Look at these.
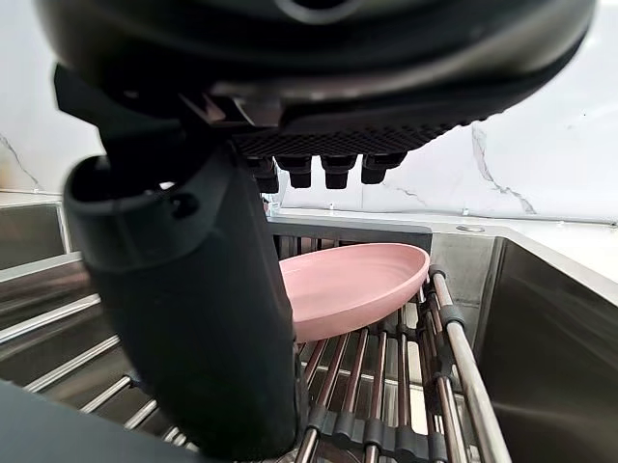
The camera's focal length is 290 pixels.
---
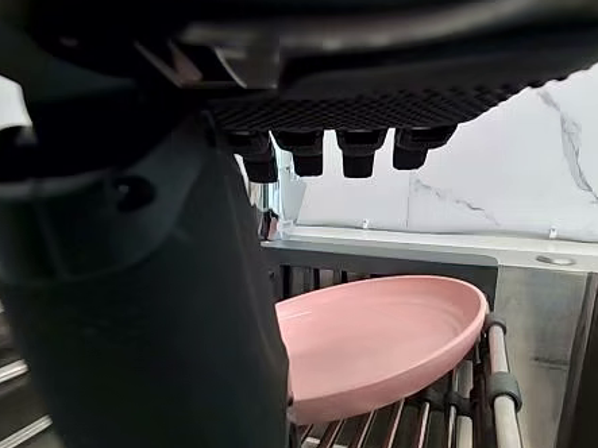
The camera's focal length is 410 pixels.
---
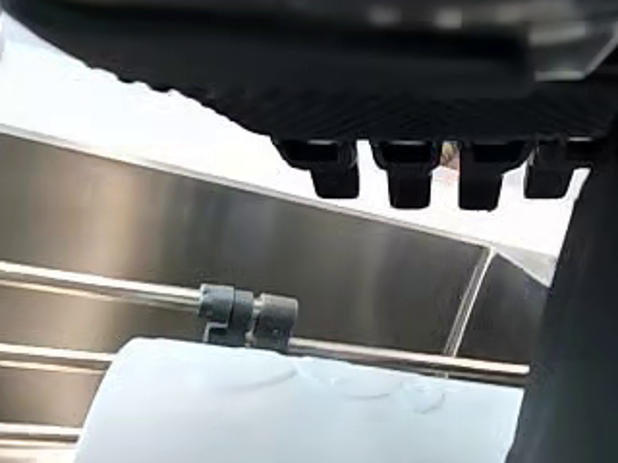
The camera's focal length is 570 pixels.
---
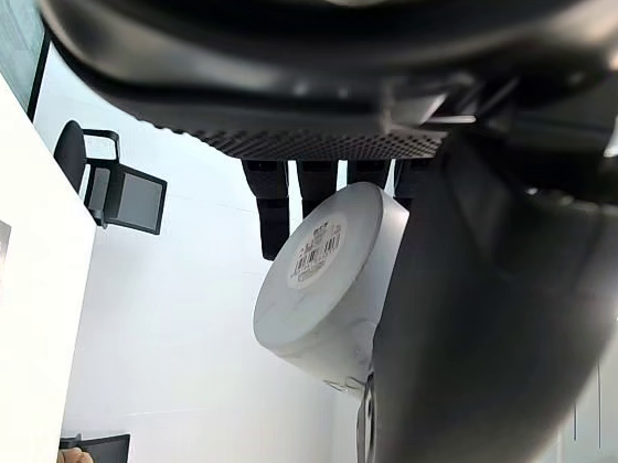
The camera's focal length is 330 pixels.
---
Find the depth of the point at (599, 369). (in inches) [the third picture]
approximately 1.9 inches

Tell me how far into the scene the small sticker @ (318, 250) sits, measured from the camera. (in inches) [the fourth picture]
approximately 4.2 inches

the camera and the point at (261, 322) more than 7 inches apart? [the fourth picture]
no

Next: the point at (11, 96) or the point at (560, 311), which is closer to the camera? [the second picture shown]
the point at (560, 311)

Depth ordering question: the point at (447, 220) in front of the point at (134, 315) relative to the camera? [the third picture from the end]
no

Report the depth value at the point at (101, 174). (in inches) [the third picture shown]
approximately 14.6 inches

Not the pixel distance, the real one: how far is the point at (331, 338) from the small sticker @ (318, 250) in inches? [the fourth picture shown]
approximately 1.2 inches

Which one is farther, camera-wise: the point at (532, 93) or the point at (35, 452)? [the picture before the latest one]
the point at (35, 452)

